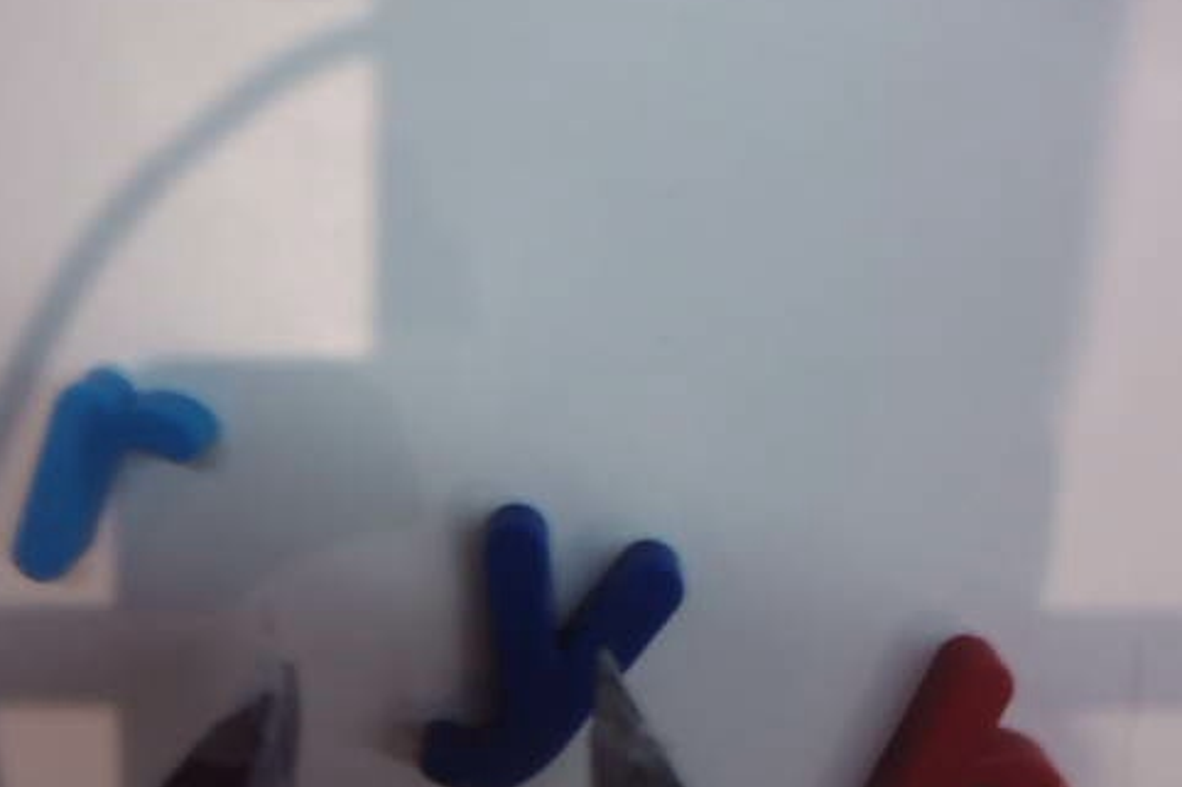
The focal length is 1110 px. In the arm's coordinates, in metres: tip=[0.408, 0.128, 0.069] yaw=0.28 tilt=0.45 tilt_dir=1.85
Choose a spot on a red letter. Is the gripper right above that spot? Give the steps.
Red letter: pixel (964, 758)
Going straight down, the gripper lands at: (467, 559)
Gap right in the picture ~ 0.056 m
Gap up in the picture ~ -0.020 m
Picture right, in the arm's axes = (cos(yaw), sin(yaw)) = (cos(0.28), sin(0.28)) = (0.961, 0.276)
Picture up, in the arm's axes = (-sin(yaw), cos(yaw)) = (-0.276, 0.961)
Move = gap right * picture right + gap up * picture up = 0.056 * (0.961, 0.276) + (-0.020) * (-0.276, 0.961) = (0.059, -0.004) m
Target = tip + move = (0.408, 0.128) + (0.059, -0.004) = (0.467, 0.124) m
Length of the move = sqrt(0.059**2 + (-0.004)**2) = 0.059 m
Lined up (within 0.02 m)? 0.059 >= 0.02, so no
